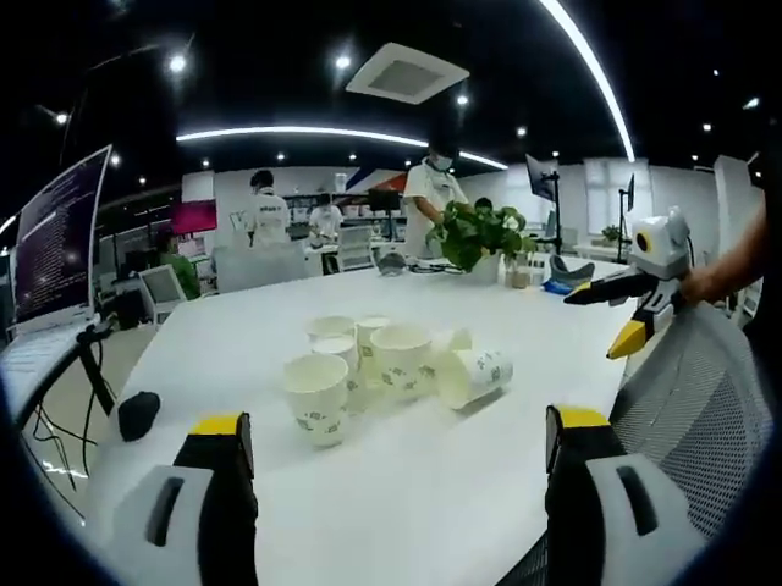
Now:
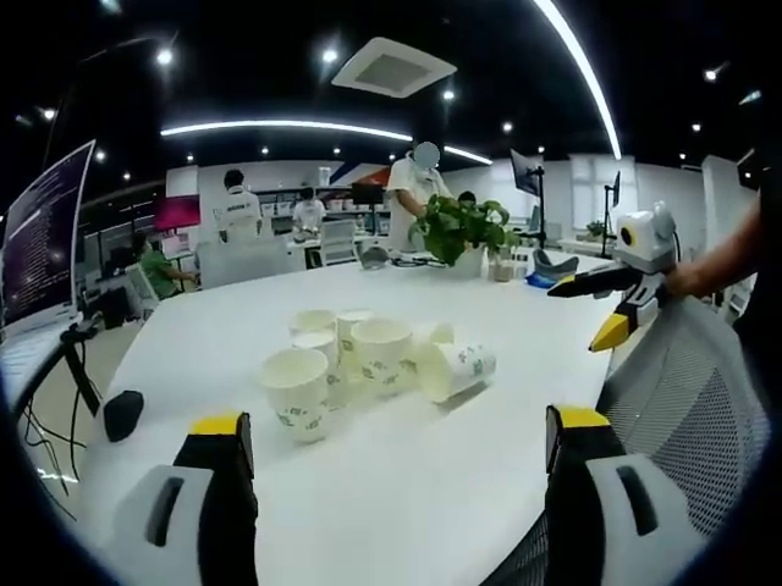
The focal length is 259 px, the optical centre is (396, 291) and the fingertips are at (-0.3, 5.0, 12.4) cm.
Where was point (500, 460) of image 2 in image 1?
[515, 466]
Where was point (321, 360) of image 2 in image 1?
[342, 366]
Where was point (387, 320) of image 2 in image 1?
[406, 327]
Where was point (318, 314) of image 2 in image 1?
[335, 320]
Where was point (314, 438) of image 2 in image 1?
[332, 442]
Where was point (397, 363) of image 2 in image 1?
[416, 369]
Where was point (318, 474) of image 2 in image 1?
[334, 477]
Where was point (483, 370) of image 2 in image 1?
[500, 377]
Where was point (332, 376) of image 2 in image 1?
[352, 382]
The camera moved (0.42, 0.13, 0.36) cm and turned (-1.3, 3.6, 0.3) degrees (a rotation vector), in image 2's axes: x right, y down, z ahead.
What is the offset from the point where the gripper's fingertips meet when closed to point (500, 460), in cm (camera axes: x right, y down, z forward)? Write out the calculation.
Same point in image 1: (515, 466)
Lens distortion: too large to triangulate
Estimated depth ≈ 19.4 cm
Right of the camera ≈ 9.9 cm
Down from the camera ≈ 16.2 cm
Offset = (right, down, depth) - fingertips = (9.9, 16.2, 19.4) - (-0.3, 5.0, 12.4) = (10.2, 11.2, 7.0) cm
Would closing now pinch that exact spot? no
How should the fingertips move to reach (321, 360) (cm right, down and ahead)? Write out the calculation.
Same point in image 1: (342, 366)
Lens distortion: small
Without the rotation = (342, 366) rotated by (1.3, -3.6, -0.3) degrees = (326, 361)
Parallax in x = 326 - 321 = 5 px, too small to triangulate
Estimated depth ≈ 24.7 cm
Right of the camera ≈ -7.6 cm
Down from the camera ≈ 6.9 cm
Offset = (right, down, depth) - fingertips = (-7.6, 6.9, 24.7) - (-0.3, 5.0, 12.4) = (-7.3, 1.9, 12.3) cm
Would closing now pinch that exact spot? no
